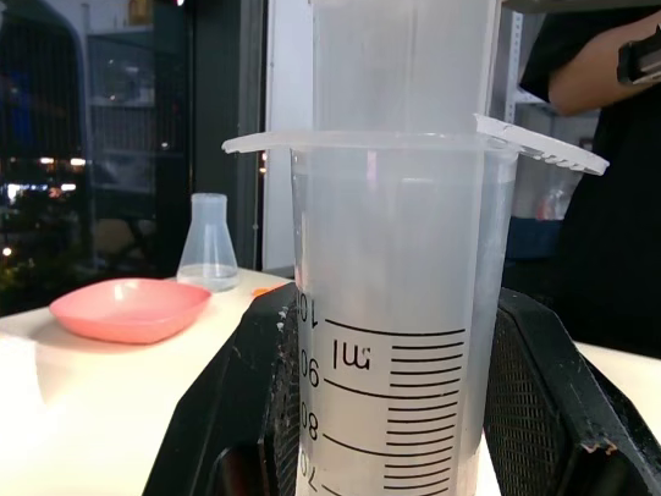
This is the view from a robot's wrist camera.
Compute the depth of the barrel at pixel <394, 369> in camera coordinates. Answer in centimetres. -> approx. 7.5 cm
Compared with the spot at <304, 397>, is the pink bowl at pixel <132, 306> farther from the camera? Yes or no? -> yes
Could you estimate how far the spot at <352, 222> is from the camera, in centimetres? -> approx. 7.4 cm
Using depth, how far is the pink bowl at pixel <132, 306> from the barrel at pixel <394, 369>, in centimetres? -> approx. 60.0 cm
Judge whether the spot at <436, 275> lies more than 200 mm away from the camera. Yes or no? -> no
